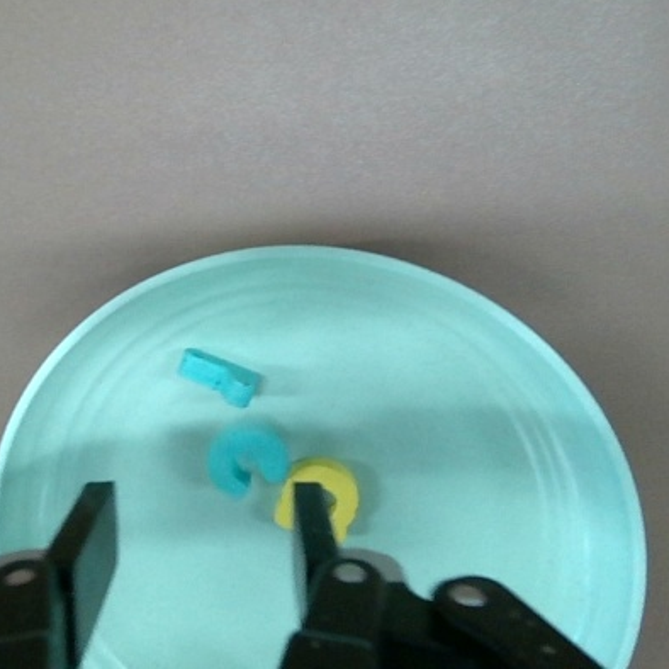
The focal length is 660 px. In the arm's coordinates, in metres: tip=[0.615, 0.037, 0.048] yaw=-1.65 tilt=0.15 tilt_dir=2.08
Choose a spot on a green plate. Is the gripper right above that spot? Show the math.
Green plate: at (542, 430)
Going straight down, the gripper lands at: (229, 438)
Error right in the image ≈ 0.094 m
Error up in the image ≈ 0.008 m
Image right, in the arm's axes = (cos(yaw), sin(yaw)) = (cos(-1.65), sin(-1.65)) = (-0.079, -0.997)
Image up, in the arm's axes = (-sin(yaw), cos(yaw)) = (0.997, -0.079)
Move = error right × image right + error up × image up = 0.094 × (-0.079, -0.997) + 0.008 × (0.997, -0.079) = (0.001, -0.094) m
Goal = tip + move = (0.615, 0.037) + (0.001, -0.094) = (0.616, -0.057) m
Distance to move = √(0.001² + (-0.094)²) = 0.094 m
Lined up (within 0.02 m)? 0.094 ≥ 0.02, so no
